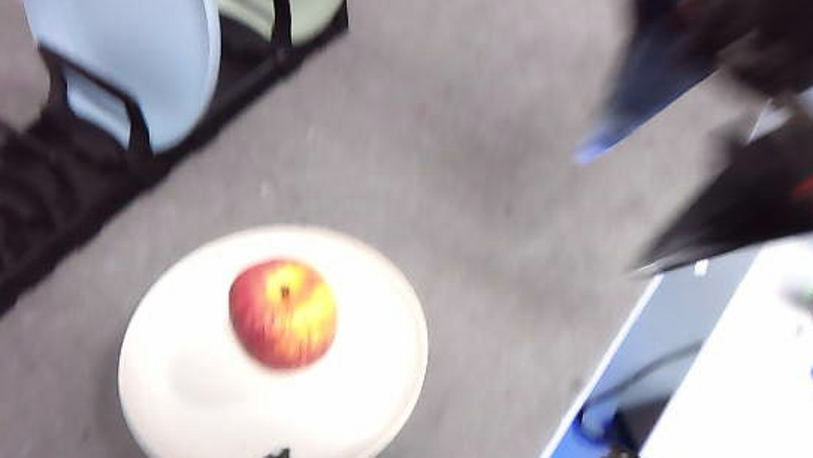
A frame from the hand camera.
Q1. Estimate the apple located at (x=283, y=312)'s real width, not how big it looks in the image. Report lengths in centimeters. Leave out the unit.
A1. 6.7

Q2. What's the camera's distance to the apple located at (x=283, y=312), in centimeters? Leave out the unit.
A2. 42.8

